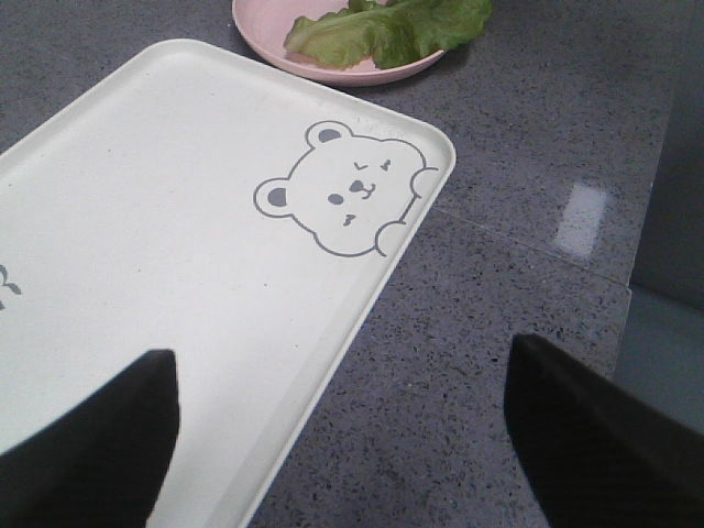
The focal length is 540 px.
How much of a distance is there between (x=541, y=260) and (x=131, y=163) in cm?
28.2

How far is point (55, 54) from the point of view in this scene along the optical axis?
46.4 centimetres

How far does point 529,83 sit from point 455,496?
33.3cm

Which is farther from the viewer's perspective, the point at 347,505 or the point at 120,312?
the point at 120,312

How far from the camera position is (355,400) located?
28.5 cm

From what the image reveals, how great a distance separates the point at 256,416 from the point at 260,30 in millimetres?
330

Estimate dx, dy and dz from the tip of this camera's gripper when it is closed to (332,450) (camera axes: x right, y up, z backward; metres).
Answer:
(-0.003, -0.073, -0.149)

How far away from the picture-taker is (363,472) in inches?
10.38

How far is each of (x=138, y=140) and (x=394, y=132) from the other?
18.7 centimetres

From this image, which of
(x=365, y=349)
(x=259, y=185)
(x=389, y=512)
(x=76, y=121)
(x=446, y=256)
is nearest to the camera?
(x=389, y=512)

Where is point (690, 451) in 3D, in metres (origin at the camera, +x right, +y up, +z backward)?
(0.049, -0.029, -0.076)

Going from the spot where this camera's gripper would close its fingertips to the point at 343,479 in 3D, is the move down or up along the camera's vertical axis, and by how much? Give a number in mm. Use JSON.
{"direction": "down", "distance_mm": 84}

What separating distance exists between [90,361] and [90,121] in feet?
0.64

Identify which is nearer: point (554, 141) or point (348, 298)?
point (348, 298)

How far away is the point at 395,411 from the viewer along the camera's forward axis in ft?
0.92

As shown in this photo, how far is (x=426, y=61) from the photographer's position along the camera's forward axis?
0.43 m

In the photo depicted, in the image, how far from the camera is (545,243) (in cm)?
35.0

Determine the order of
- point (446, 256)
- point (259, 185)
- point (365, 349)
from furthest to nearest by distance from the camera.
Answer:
point (259, 185), point (446, 256), point (365, 349)

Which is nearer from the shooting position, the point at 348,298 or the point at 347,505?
the point at 347,505

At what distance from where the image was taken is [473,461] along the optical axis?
0.880ft

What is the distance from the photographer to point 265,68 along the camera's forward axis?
1.421 feet

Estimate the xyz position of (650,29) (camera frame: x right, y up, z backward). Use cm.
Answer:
(28.7, 19.5, -50.4)

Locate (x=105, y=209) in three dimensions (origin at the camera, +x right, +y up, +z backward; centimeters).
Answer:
(-15.2, 2.0, -35.5)

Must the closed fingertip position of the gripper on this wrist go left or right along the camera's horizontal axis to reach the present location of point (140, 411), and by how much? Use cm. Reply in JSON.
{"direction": "left", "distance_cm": 3.3}

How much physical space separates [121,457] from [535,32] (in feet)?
1.69

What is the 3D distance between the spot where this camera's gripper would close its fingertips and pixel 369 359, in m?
0.18

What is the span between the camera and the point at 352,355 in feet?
0.98
